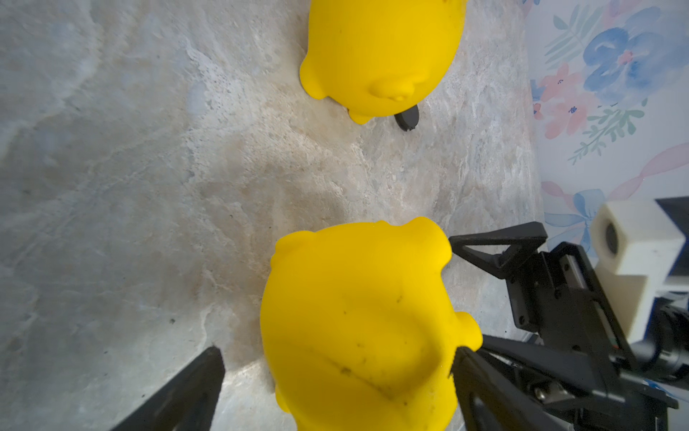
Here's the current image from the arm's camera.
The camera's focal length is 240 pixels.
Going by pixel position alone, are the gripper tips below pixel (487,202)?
yes

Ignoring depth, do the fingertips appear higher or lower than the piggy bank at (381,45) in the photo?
lower

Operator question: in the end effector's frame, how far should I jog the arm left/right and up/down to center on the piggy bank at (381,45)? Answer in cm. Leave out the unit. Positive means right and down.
2.3, -10.8

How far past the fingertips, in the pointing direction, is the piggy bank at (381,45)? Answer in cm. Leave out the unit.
9.5

